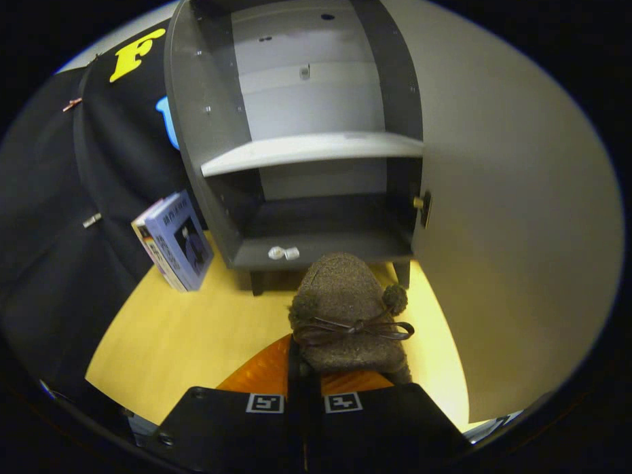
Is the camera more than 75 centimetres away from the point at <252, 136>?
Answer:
no
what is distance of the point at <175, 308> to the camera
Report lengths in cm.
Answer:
45.8
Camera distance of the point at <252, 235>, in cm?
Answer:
47.8
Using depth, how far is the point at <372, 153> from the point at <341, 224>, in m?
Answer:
0.224
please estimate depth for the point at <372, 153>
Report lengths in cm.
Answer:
28.4
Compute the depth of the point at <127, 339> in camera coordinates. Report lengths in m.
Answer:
0.356
